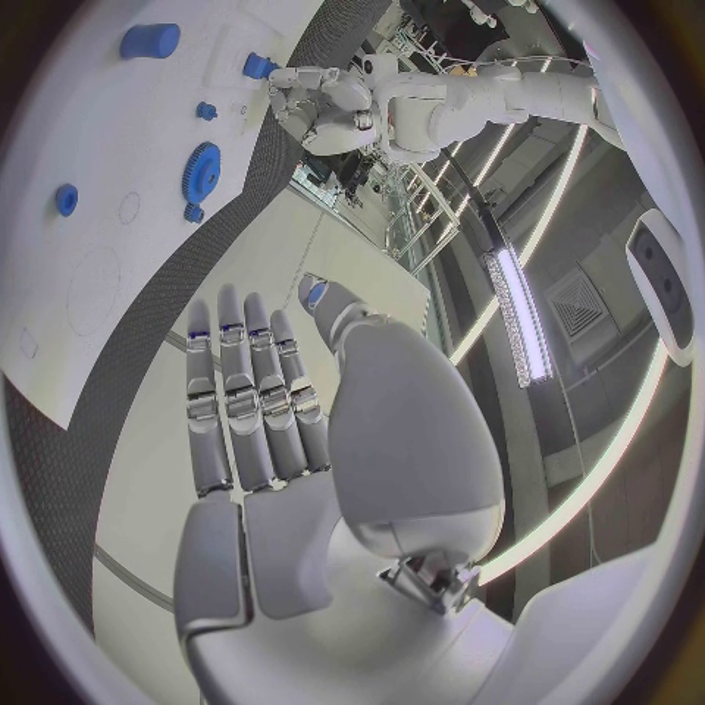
What depth does the camera see point (505, 275) at? Use a full sentence.

By my estimate, point (505, 275) is 52.3 cm from the camera.

Is the blue gear near (201, 168) less than 30 cm away from where the picture was taken? (Y/N)

Y

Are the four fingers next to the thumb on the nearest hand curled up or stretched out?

Stretched out

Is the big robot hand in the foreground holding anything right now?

No, the hand in the foreground is empty.

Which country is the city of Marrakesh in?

Marrakesh is in Morocco.

How far away does point (320, 215) sit from the point where this was shot? Use a full sentence.

From the viewpoint of this photo, point (320, 215) is 114.3 cm away.

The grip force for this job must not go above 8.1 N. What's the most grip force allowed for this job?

The most grip force allowed is 8.1 N.

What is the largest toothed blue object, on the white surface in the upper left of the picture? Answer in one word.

Gear

